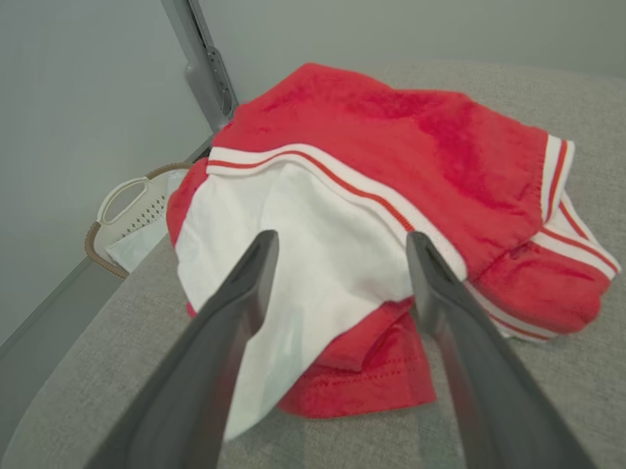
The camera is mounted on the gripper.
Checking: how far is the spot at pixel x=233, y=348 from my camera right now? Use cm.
7
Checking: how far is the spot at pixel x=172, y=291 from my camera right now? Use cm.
20
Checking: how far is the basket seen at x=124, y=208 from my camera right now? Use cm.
61
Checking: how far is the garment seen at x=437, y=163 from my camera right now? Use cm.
15
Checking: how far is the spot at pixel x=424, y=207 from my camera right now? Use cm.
13
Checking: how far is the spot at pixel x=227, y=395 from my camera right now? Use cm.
7
